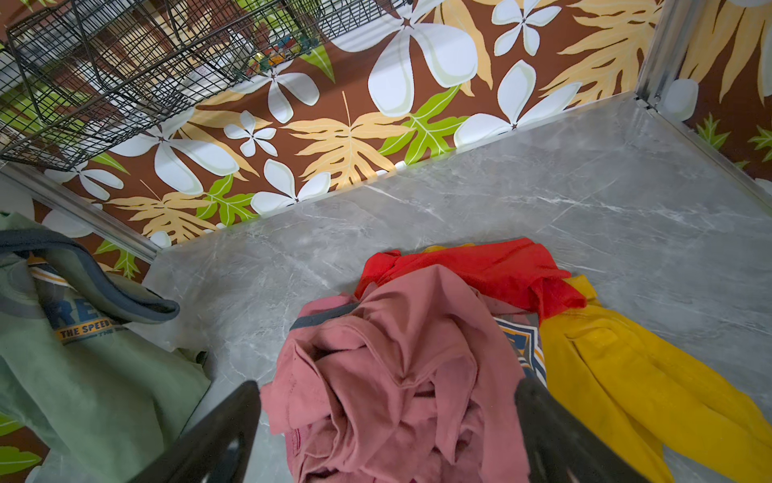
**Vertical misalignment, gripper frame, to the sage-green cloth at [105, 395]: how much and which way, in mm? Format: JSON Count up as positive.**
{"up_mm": -221}

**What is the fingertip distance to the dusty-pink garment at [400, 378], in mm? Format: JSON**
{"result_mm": 118}

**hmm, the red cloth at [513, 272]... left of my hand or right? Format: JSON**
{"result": "right"}

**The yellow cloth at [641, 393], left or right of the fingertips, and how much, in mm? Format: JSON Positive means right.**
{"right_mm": 224}

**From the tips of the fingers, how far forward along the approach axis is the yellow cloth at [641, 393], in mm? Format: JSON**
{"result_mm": 89}

